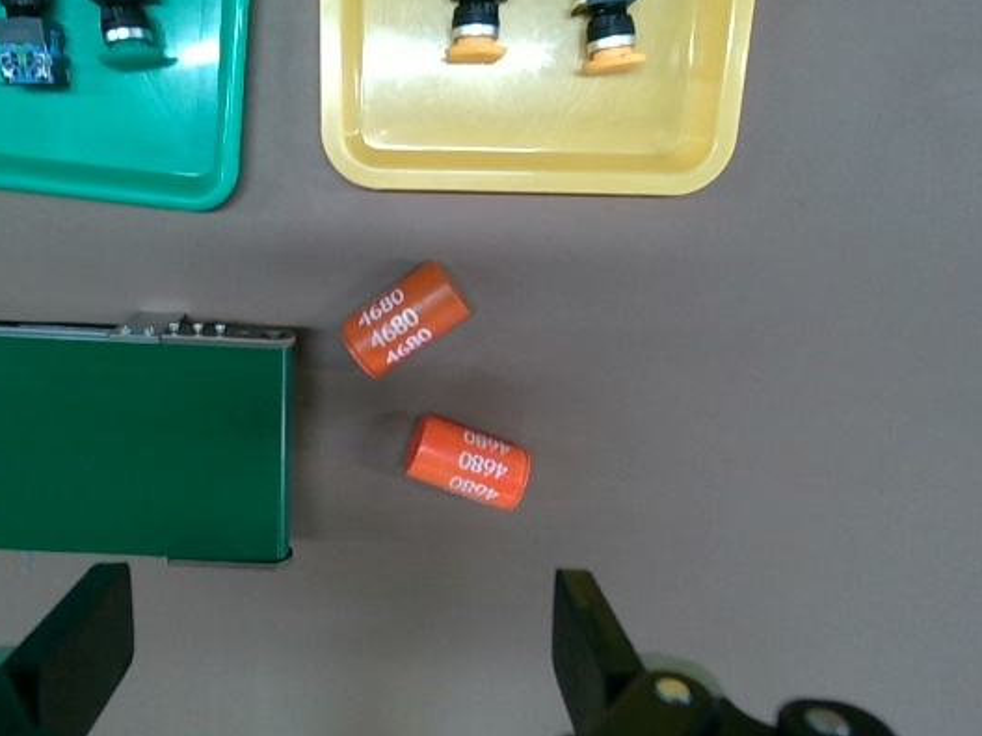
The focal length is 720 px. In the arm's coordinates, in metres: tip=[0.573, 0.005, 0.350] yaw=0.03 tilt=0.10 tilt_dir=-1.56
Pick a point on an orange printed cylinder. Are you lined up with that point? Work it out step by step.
Orange printed cylinder: at (398, 322)
Spot straight below the gripper: (377, 308)
Offset right in the picture ≈ 0.015 m
Offset up in the picture ≈ -0.008 m
Picture right, in the arm's axes = (cos(yaw), sin(yaw)) = (cos(0.03), sin(0.03)) = (1.000, 0.030)
Picture up, in the arm's axes = (-sin(yaw), cos(yaw)) = (-0.030, 1.000)
Move = offset right * picture right + offset up * picture up = 0.015 * (1.000, 0.030) + (-0.008) * (-0.030, 1.000) = (0.015, -0.008) m
New position = tip + move = (0.573, 0.005) + (0.015, -0.008) = (0.588, -0.003) m
Length of the move = sqrt(0.015^2 + (-0.008)^2) = 0.017 m
Lined up (within 0.02 m)? 0.017 < 0.02, so yes
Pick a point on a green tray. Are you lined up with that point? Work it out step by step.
Green tray: at (151, 136)
Spot straight below the gripper: (377, 308)
Offset right in the picture ≈ -0.151 m
Offset up in the picture ≈ 0.116 m
Picture right, in the arm's axes = (cos(yaw), sin(yaw)) = (cos(0.03), sin(0.03)) = (1.000, 0.030)
Picture up, in the arm's axes = (-sin(yaw), cos(yaw)) = (-0.030, 1.000)
Move = offset right * picture right + offset up * picture up = -0.151 * (1.000, 0.030) + 0.116 * (-0.030, 1.000) = (-0.154, 0.111) m
New position = tip + move = (0.573, 0.005) + (-0.154, 0.111) = (0.419, 0.116) m
Length of the move = sqrt((-0.154)^2 + 0.111^2) = 0.190 m
Lined up (within 0.02 m)? 0.190 >= 0.02, so no
